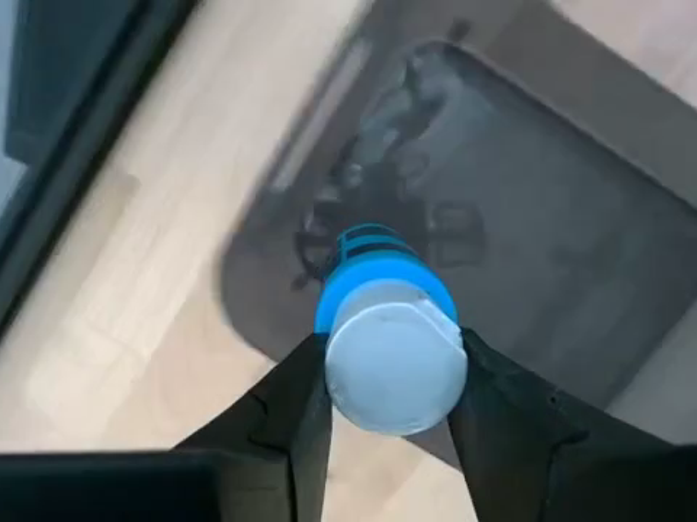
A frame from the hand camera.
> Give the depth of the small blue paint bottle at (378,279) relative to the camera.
4.2 inches.
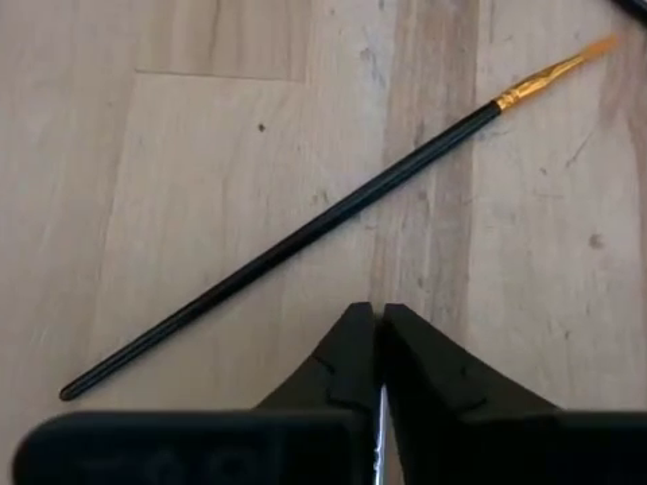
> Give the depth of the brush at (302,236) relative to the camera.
4.3 inches.
